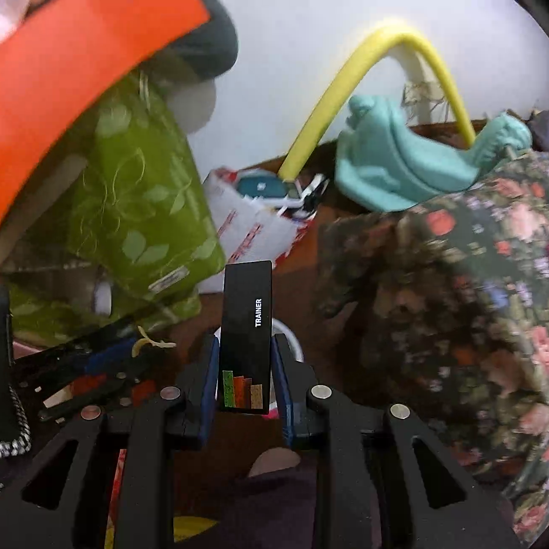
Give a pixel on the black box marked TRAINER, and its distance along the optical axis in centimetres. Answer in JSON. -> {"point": [248, 321], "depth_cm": 12.0}
